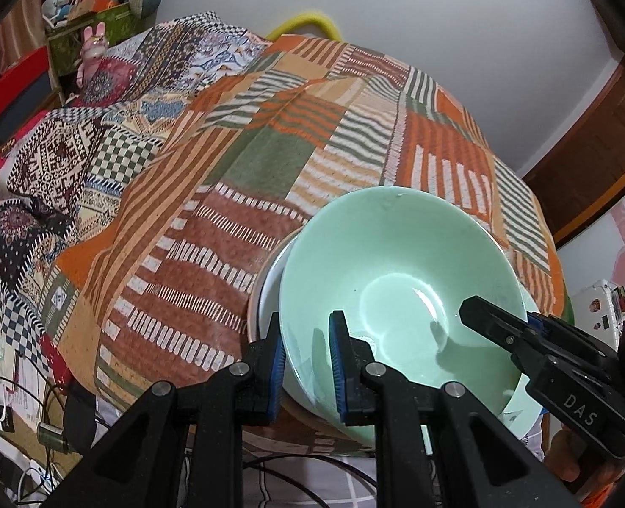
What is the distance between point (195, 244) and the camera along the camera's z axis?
19.7 centimetres

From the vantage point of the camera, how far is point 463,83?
46.84 inches

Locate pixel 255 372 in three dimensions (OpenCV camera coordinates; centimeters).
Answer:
(-1.9, 3.9, 7.8)

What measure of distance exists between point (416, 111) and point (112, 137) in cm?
60.9

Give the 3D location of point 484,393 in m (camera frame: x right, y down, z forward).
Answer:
(0.098, 0.080, 0.108)

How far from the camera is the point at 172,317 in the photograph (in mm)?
168

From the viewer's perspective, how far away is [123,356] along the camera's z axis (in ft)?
0.500

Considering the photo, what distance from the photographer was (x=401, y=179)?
301 mm

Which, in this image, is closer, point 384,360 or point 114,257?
point 384,360

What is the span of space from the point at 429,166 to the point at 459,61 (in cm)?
146.2

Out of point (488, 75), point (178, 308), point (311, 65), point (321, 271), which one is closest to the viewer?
point (321, 271)

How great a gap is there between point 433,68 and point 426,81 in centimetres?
90.0

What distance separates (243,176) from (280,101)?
15.7 centimetres

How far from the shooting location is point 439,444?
52 mm

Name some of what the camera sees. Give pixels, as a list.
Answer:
- wooden door [599, 149]
- white bowl [269, 293]

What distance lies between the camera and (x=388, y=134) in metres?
0.340

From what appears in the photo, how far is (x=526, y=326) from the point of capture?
9.7cm

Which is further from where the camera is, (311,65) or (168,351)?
(311,65)
